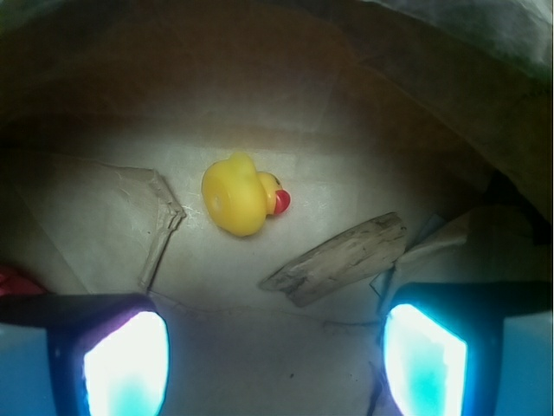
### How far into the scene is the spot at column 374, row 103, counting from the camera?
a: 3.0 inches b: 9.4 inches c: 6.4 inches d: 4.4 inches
d

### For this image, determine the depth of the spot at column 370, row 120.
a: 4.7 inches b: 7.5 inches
a

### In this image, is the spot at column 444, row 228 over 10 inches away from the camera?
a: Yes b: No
b

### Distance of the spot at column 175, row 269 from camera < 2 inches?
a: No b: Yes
a

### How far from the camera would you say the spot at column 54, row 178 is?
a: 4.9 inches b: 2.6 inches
a

